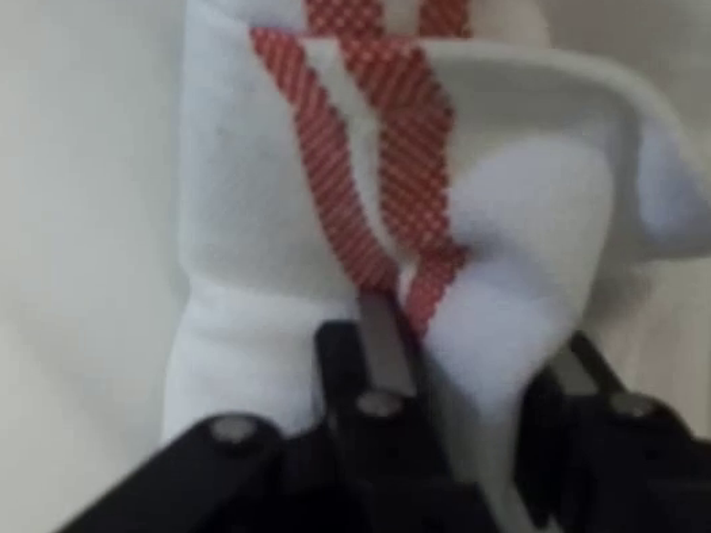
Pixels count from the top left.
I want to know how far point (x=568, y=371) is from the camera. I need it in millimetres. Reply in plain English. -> Point (x=568, y=371) has a depth from the camera of 148 mm.
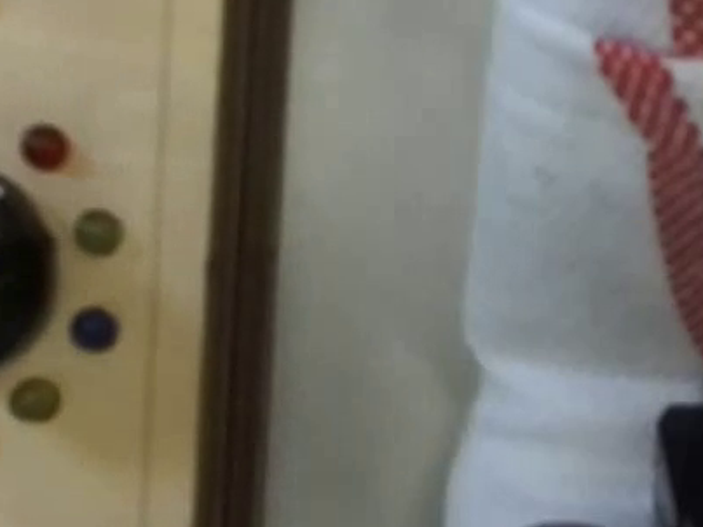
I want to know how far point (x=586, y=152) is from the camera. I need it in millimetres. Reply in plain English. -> Point (x=586, y=152) has a depth from the camera of 139 mm.
